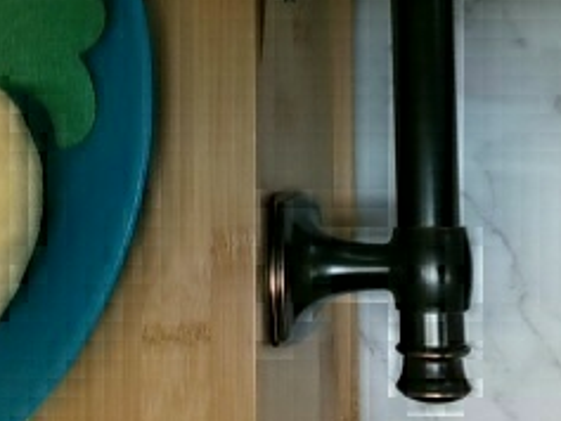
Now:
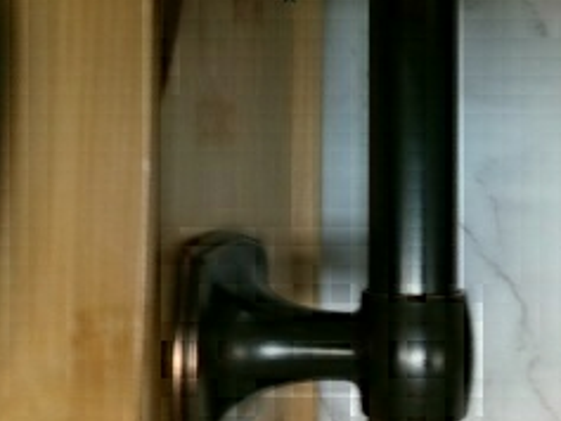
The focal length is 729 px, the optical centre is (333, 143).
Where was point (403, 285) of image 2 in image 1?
[421, 221]
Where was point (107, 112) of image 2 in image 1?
[228, 103]
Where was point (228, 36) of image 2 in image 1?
[292, 53]
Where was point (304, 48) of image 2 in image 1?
[340, 61]
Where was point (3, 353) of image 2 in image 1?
[162, 262]
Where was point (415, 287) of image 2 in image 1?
[430, 222]
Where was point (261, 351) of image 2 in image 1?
[326, 269]
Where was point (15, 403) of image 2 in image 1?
[170, 294]
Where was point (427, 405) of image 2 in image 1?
[440, 300]
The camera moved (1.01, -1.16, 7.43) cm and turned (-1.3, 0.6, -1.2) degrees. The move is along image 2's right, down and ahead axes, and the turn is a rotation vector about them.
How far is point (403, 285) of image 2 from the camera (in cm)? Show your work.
Match in image 1: (421, 221)
Lens distortion: small
Corrected for the turn = (421, 221) rotated by (1.3, -0.6, 1.2) degrees = (412, 206)
Disparity in y = 206 - 285 = -79 px
Pixels from centre = 206 - 143 = 63 px
Depth = (focal length * move down - pixels from centre * move ahead) / disparity = (729 * (-1.16) - 63 * 7.43) / (-79) = (-845.64 - 468.09) / (-79) = -1313.73 / (-79) = 16.6 cm
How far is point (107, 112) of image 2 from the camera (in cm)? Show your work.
Match in image 1: (228, 103)
Lens distortion: small
Corrected for the turn = (228, 103) rotated by (1.3, -0.6, 1.2) degrees = (221, 84)
Disparity in x = 221 - 107 = 114 px
Pixels from centre = 221 - 333 = -112 px
Depth = (focal length * move right - pixels from centre * move ahead) / disparity = (729 * 1.01 - (-112) * 7.43) / 114 = (736.29 - (-832.16)) / 114 = 1568.45 / 114 = 13.8 cm
